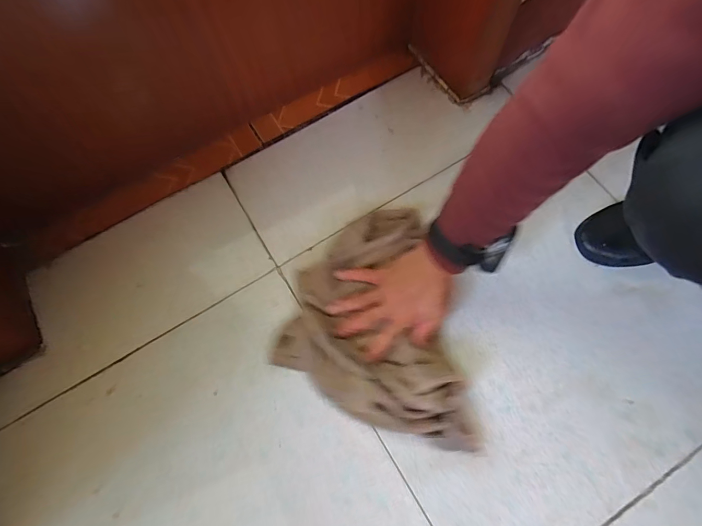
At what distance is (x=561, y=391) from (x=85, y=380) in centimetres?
64.8

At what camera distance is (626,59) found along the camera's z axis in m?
0.254

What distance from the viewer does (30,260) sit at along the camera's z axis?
1.932 feet

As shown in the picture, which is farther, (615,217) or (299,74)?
(299,74)

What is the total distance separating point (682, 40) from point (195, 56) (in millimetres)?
610

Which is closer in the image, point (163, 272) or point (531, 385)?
point (531, 385)

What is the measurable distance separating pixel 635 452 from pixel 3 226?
910mm

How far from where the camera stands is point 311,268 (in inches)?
21.93

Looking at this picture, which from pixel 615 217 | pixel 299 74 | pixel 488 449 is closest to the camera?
pixel 488 449

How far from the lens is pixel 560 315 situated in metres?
0.551

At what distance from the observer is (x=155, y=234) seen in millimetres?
620

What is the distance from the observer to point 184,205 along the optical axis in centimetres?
63.2

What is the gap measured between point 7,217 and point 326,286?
470mm

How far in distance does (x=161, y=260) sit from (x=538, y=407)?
579 millimetres

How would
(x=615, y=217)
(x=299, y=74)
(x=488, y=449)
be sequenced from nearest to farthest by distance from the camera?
(x=488, y=449) < (x=615, y=217) < (x=299, y=74)

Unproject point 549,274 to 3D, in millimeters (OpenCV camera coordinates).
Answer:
(291, 16, 576)

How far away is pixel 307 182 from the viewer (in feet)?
2.136

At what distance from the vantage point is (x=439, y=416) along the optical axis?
493 millimetres

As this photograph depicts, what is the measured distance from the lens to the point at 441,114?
2.184 ft

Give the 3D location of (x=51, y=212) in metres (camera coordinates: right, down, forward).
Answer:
(-0.459, -0.077, 0.602)

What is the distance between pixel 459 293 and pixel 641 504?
1.078ft

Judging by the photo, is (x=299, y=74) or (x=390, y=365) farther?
(x=299, y=74)

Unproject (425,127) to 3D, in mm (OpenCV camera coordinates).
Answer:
(125, -227, 655)
